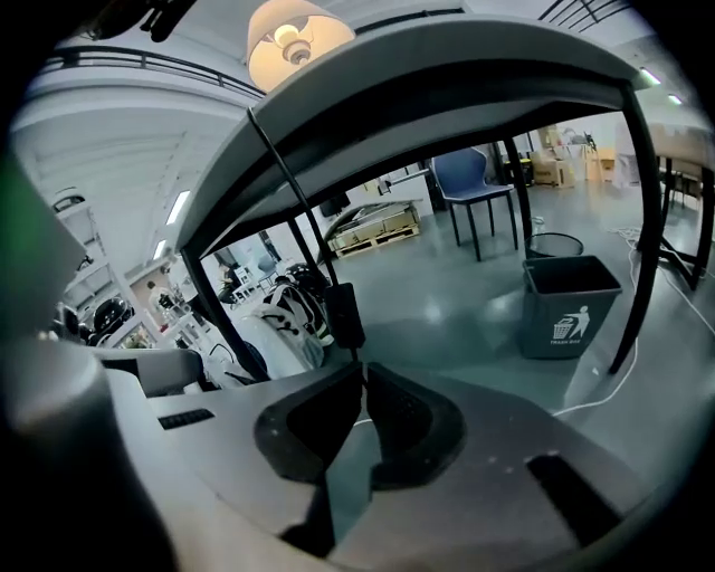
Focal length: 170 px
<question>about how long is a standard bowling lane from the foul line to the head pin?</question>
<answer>about 60 feet, or 18 metres</answer>
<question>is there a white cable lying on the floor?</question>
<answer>yes, a white cable runs along the floor on the right side.</answer>
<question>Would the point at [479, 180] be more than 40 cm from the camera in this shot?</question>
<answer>Yes.</answer>
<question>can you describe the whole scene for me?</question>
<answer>it's a wide, fisheye view of a big indoor workspace with a smooth greenish-grey floor, seen past a dark gripper. a table with black legs arches across the middle, with a lit lamp above it and a chair and a dark bin beyond. there are boxes, a wooden pallet and lots of cluttered equipment in the background.</answer>
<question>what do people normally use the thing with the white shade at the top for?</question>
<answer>it's a lamp, so it's normally used to light up a space.</answer>
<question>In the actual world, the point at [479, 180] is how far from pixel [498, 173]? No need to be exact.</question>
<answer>268 cm.</answer>
